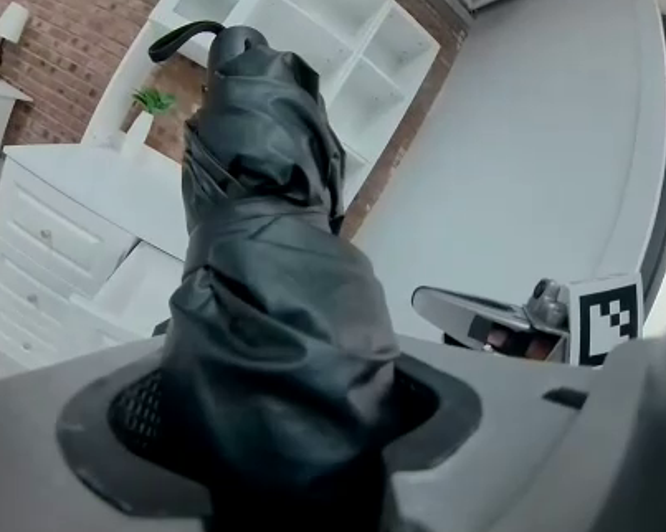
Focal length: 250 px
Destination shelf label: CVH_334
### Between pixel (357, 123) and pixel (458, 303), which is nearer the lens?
pixel (458, 303)

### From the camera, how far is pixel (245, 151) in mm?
83

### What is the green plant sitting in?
The green plant is in a white vase.

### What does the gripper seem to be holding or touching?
A folded black umbrella

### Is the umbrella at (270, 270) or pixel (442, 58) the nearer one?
umbrella at (270, 270)

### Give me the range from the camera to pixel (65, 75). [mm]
493

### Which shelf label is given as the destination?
The destination shelf label is CVH_334.

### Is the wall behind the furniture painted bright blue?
No, the wall behind the furniture is brick.

